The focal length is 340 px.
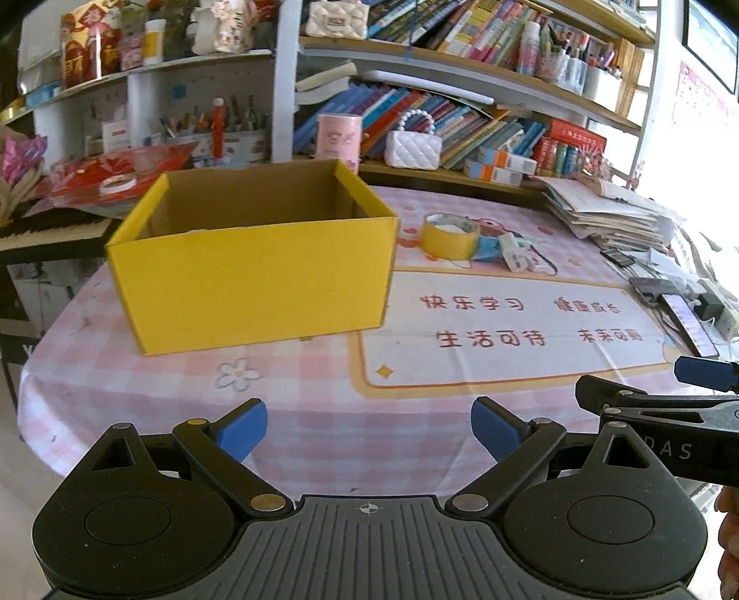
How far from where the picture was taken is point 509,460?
7.3 centimetres

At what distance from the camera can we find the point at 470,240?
0.470m

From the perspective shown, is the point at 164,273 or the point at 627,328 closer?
the point at 164,273

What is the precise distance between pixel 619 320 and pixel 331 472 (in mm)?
448

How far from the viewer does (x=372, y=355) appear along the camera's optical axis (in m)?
0.314

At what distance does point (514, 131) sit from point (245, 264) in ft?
2.612

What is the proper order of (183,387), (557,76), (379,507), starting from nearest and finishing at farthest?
(379,507)
(183,387)
(557,76)

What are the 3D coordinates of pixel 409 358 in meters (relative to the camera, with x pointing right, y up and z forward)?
(0.036, -0.036, 0.316)

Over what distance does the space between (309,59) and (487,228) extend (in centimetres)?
65.7

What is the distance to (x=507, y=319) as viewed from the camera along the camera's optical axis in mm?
381

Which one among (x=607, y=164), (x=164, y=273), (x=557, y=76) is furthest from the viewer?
(x=607, y=164)

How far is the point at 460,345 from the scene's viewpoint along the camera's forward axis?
337mm

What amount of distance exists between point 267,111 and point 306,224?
75.9 cm

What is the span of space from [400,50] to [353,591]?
0.788 m

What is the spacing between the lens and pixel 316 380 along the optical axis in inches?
11.13

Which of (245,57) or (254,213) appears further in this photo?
(245,57)

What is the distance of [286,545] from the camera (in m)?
0.048

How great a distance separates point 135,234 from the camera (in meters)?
0.252

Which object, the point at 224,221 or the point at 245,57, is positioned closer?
the point at 224,221

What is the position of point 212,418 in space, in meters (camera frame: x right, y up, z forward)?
(-0.129, -0.081, 0.252)

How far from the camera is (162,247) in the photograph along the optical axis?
0.218 m

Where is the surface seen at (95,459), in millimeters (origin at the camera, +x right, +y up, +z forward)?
(-72, -37, 63)

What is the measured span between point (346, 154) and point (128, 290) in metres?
0.472
